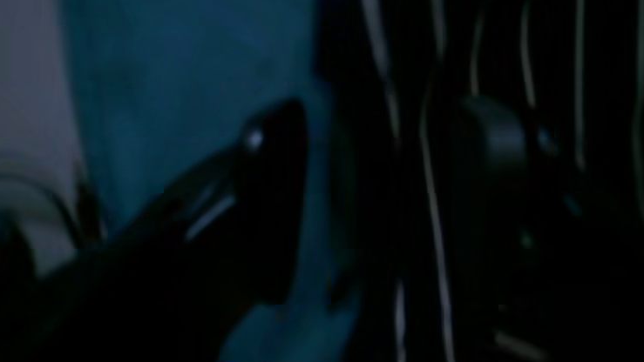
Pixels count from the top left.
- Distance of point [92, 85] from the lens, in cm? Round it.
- 24 cm
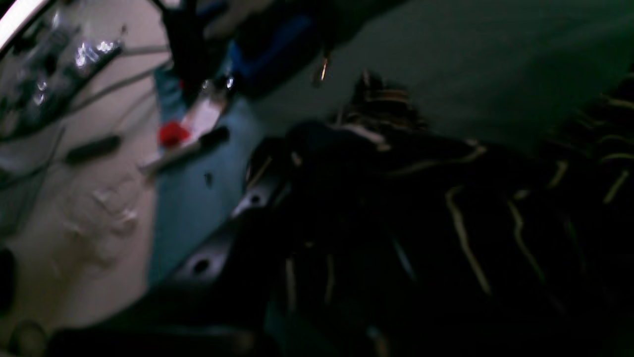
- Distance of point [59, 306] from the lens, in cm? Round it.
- 36 cm
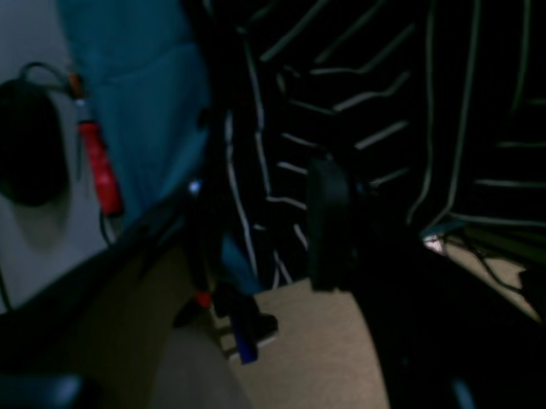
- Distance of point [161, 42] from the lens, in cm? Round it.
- 26 cm
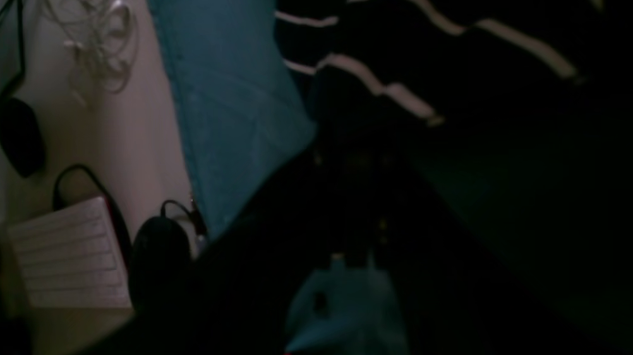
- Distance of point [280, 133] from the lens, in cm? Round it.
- 26 cm
